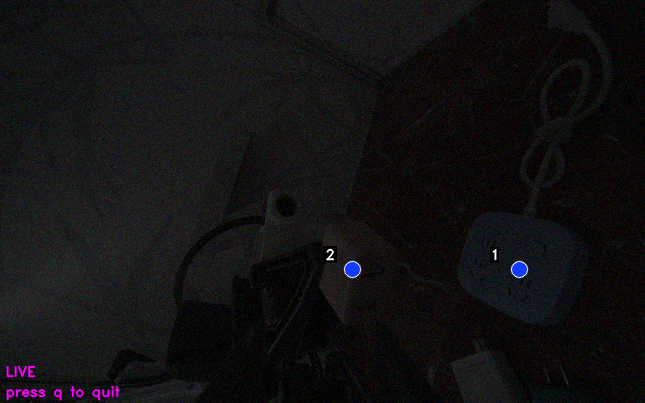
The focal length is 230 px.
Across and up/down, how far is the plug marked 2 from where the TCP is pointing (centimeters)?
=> Shift it 1.8 centimeters to the right and 1.6 centimeters up.
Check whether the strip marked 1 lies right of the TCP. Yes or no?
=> yes
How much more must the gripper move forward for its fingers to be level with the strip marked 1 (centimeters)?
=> 11.5 centimeters more.
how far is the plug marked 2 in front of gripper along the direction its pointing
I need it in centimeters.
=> I'd say 1.7 centimeters.
